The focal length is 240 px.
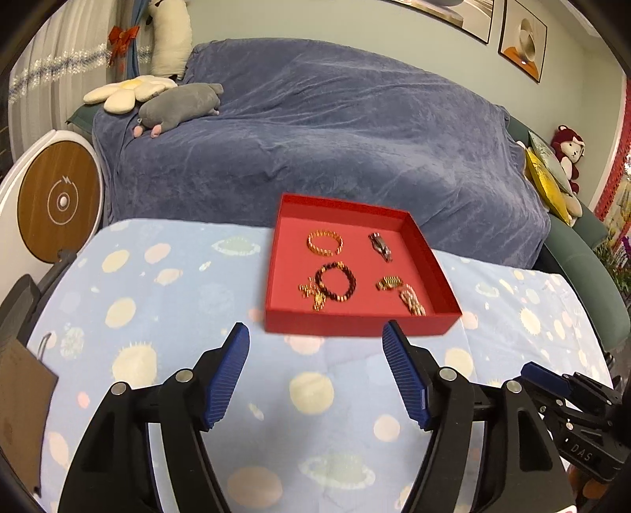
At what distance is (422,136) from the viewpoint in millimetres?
1015

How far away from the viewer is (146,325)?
0.780 feet

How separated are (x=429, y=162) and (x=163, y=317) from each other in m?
1.026

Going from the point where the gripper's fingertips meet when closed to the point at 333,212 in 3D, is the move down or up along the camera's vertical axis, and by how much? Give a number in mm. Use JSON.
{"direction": "up", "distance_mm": 130}

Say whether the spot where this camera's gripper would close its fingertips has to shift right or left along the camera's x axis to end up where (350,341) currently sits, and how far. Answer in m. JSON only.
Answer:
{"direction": "right", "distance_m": 0.039}

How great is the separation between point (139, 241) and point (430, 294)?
48.3cm

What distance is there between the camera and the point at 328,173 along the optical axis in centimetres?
77.6

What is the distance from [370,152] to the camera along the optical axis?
81.0cm

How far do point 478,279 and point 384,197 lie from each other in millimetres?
498

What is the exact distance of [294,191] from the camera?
0.803 m

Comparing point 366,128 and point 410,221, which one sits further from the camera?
point 366,128

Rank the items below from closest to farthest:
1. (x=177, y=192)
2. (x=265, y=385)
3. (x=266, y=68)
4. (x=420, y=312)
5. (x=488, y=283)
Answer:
(x=265, y=385) → (x=420, y=312) → (x=488, y=283) → (x=177, y=192) → (x=266, y=68)

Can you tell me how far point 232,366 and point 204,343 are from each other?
0.184 metres

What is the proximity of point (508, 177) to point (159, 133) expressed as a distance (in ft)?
5.613

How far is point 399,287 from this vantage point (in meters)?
0.354

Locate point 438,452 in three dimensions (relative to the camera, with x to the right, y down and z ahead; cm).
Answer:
(3.0, 4.6, 4.2)

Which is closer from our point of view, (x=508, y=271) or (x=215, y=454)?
(x=215, y=454)

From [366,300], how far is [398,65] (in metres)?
1.418

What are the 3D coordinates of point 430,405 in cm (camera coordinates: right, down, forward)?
(3.6, 4.4, 6.2)

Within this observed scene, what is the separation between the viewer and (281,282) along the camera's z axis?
0.325m

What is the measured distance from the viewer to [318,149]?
771 mm

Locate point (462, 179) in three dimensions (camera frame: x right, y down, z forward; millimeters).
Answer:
(610, -362, 854)

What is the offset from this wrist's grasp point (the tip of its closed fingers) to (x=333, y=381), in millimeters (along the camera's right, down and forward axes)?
(18, 87, 108)

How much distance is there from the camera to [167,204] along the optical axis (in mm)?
802

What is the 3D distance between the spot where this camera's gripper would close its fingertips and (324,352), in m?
0.146

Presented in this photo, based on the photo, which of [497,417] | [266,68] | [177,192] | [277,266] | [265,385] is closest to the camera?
[497,417]

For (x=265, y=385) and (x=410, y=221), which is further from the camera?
(x=410, y=221)
